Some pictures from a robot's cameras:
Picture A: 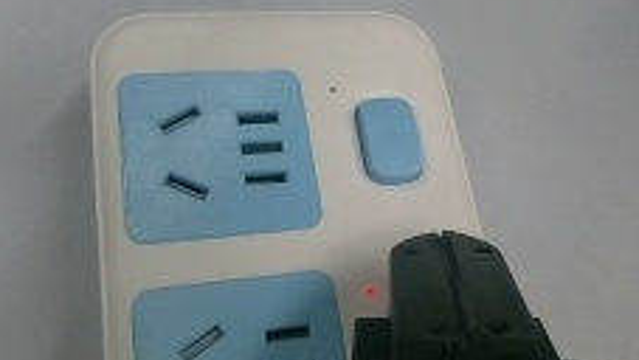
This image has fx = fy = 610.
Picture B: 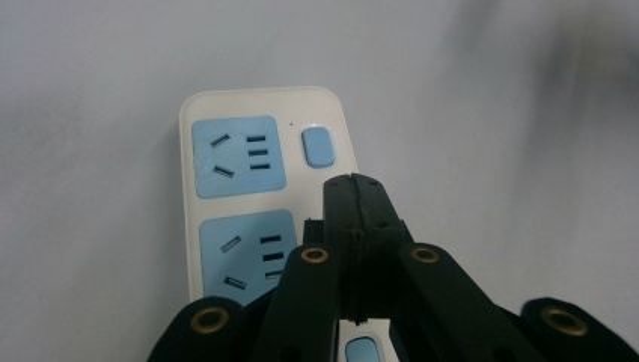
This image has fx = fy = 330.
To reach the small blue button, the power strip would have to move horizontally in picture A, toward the right.
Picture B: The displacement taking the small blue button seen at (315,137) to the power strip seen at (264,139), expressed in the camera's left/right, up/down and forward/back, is 2 centimeters to the left, 0 centimeters down and 0 centimeters back.
